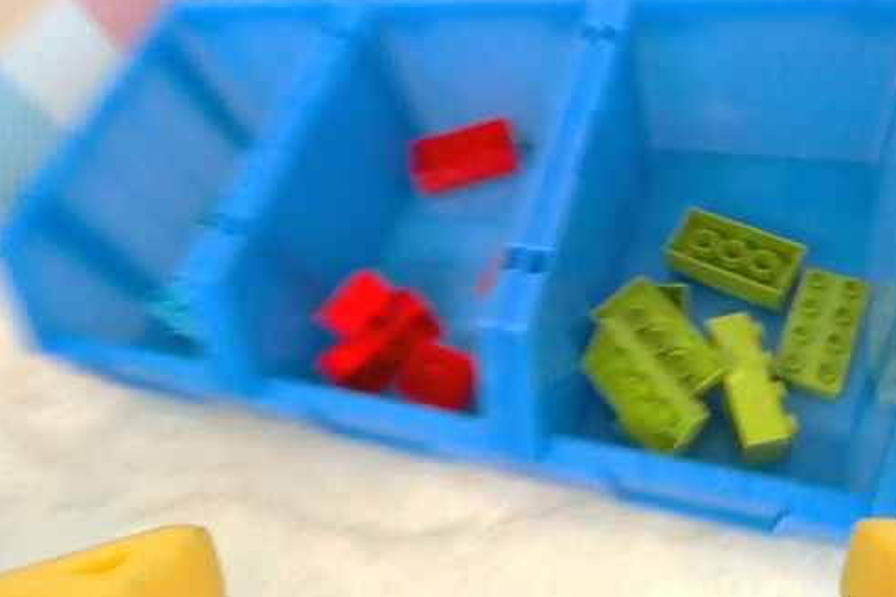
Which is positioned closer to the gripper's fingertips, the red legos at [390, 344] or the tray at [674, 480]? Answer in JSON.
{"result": "tray"}
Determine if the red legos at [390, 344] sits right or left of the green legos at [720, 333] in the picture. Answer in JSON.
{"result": "left"}
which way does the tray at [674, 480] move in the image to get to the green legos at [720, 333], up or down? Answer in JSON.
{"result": "up"}
